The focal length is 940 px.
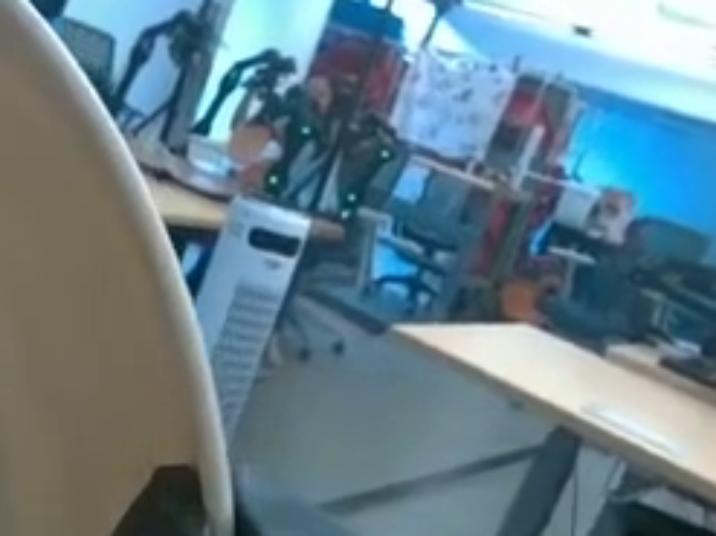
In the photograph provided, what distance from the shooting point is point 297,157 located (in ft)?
12.41

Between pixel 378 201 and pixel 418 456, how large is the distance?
121.9cm

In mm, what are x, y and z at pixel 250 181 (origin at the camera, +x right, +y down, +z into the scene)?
(-413, -329, 3622)

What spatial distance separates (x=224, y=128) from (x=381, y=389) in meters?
1.38

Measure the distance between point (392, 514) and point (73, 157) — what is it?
306.5cm

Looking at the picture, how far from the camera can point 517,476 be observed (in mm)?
3931

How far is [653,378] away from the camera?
2.37 metres

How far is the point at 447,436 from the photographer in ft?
13.39

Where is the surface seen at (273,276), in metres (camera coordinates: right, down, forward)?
(-0.166, 0.017, 1.845)

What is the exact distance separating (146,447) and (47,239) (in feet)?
0.10

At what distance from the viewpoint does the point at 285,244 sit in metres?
1.85

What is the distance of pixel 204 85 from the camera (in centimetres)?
403.9

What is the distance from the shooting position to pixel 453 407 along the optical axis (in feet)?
14.99

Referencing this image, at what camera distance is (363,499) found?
3.08 meters

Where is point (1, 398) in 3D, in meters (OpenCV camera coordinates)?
(-0.051, 0.018, 0.127)

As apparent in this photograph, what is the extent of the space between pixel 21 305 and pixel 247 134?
3.77 metres

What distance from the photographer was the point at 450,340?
1.95 metres
